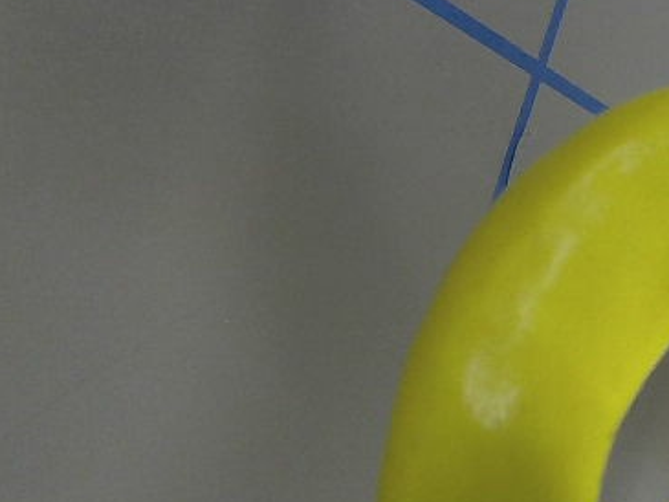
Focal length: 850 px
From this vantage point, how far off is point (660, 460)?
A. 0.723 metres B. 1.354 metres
A. 0.723 metres
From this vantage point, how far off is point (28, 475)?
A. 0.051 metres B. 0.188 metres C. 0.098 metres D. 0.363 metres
D. 0.363 metres
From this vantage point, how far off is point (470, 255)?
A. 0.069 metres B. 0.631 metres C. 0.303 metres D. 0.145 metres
D. 0.145 metres
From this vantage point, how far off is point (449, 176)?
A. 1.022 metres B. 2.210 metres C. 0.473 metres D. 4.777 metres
C. 0.473 metres
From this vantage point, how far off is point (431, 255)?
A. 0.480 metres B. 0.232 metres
A. 0.480 metres
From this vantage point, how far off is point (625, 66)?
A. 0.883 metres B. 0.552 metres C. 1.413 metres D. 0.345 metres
B. 0.552 metres
